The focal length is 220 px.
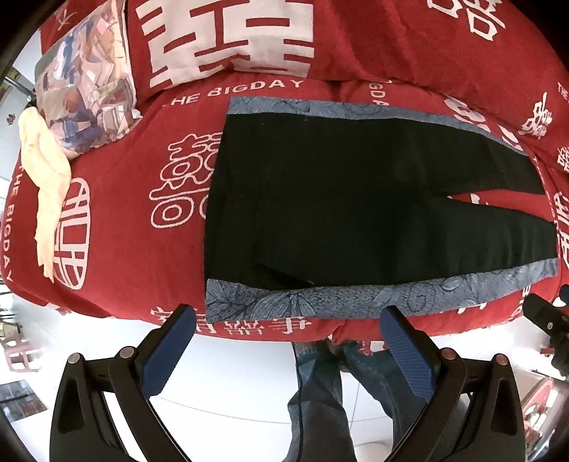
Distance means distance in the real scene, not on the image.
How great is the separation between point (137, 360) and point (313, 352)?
0.685 metres

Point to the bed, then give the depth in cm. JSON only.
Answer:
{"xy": [125, 220], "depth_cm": 31.9}

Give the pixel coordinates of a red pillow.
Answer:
[228, 39]

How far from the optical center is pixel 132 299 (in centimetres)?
32.1

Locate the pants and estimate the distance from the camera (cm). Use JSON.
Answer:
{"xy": [356, 199], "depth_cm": 28.7}

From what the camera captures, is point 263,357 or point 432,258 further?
point 263,357

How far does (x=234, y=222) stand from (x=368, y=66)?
0.431 meters

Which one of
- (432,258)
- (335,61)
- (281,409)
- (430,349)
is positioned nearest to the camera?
(430,349)

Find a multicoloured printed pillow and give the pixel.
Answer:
(85, 82)

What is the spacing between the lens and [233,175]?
0.305m

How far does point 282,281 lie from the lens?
0.903 feet

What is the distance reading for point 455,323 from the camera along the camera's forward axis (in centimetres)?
28.8

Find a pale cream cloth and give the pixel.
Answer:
(46, 192)

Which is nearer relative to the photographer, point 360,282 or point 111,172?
point 360,282

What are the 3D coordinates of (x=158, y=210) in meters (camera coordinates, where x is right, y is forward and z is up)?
(-0.204, 0.317, 0.050)

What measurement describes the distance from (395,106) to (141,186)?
1.695 feet

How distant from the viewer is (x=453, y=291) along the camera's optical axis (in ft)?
0.862

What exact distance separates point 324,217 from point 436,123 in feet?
1.100

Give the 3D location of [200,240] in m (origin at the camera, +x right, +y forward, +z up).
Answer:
(-0.122, 0.308, 0.002)

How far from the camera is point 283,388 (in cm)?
74.2

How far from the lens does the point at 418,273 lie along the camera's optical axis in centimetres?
26.7

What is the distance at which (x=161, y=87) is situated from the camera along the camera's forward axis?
352 mm
